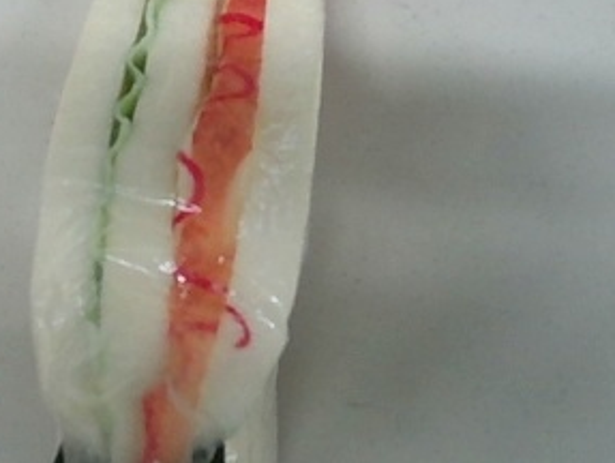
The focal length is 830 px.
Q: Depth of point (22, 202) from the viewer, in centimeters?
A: About 20.5 cm from the camera.
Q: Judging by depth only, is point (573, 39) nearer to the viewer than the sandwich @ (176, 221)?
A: No.
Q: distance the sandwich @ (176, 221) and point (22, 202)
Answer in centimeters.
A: Close to 9.3 cm.
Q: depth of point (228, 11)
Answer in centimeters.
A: I'd estimate 15.2 cm.
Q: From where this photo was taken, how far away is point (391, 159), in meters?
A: Roughly 0.207 m from the viewpoint.
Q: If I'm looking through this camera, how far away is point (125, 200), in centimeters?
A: Depth: 13.0 cm.
